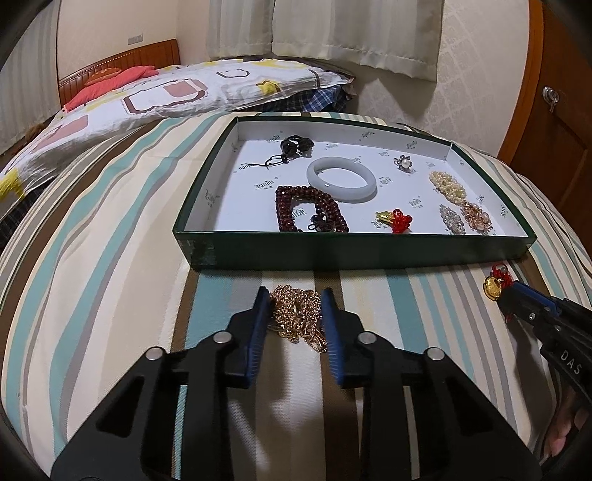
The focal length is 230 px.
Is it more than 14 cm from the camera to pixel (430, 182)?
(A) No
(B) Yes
(B) Yes
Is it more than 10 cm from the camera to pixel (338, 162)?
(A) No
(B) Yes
(B) Yes
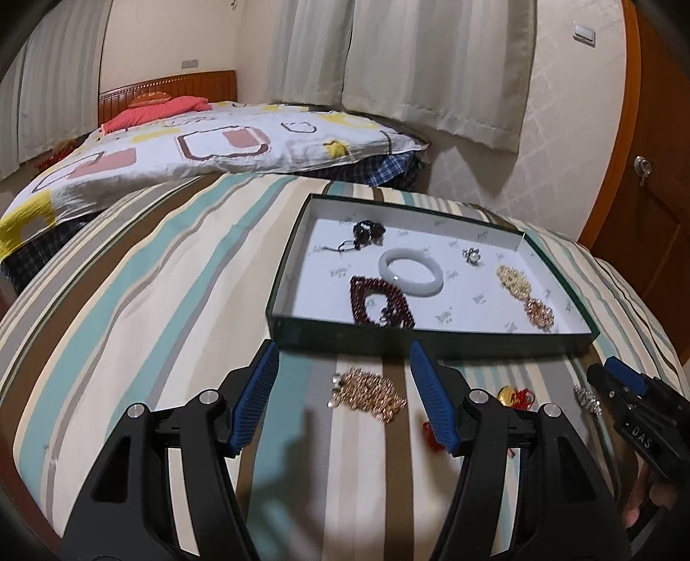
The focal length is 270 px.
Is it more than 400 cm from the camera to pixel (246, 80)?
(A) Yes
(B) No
(B) No
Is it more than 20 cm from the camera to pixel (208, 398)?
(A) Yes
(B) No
(B) No
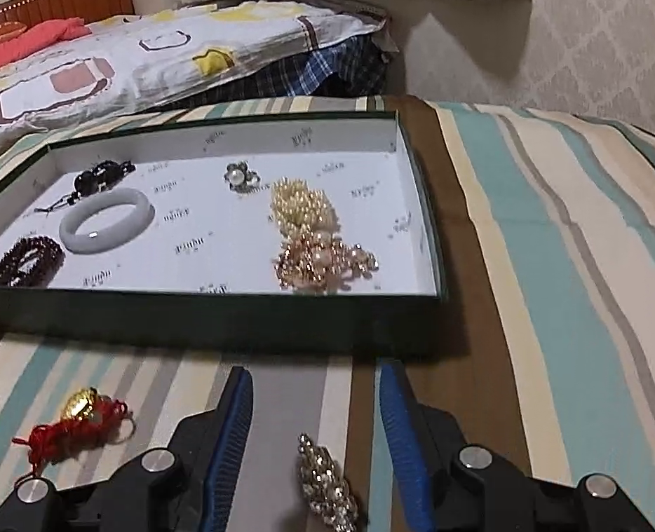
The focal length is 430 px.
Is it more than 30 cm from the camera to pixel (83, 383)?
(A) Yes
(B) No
(B) No
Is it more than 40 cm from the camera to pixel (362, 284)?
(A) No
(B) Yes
(A) No
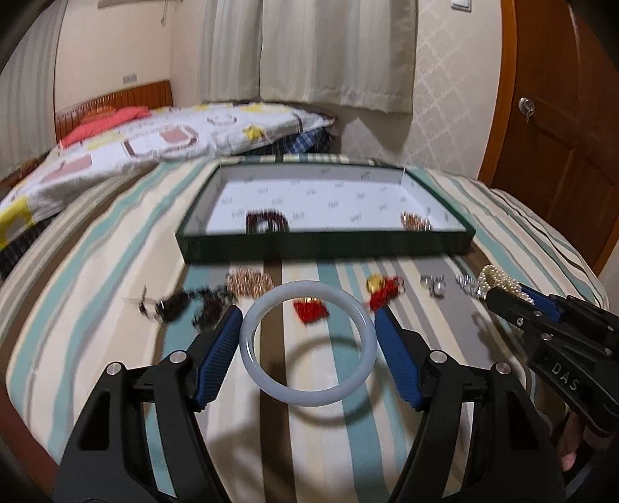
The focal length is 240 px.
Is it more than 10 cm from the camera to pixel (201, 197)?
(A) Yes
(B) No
(A) Yes
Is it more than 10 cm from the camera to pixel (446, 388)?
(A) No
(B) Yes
(A) No
